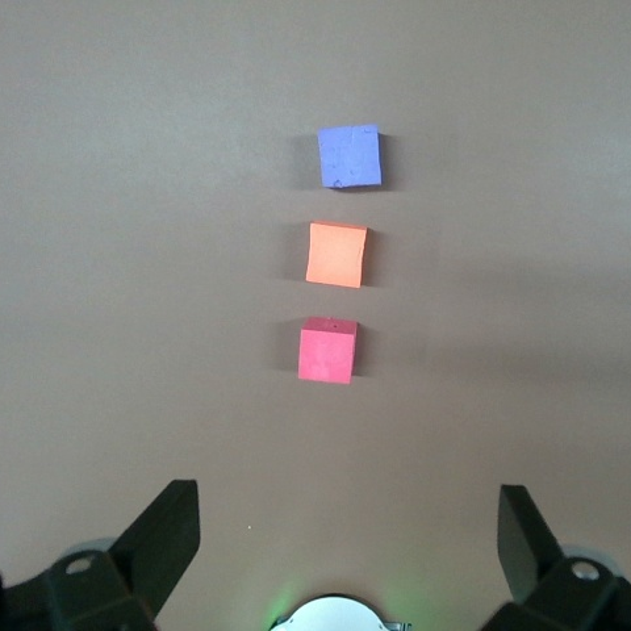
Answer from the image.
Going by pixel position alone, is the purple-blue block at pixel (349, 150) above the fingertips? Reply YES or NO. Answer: YES.
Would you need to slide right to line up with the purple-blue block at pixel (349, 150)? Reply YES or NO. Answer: NO.
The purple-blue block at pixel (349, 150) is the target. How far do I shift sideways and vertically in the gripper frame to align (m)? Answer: 0.02 left / 0.21 up
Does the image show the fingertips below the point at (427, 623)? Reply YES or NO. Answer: NO.
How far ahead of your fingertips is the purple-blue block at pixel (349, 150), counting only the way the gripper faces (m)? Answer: 0.38
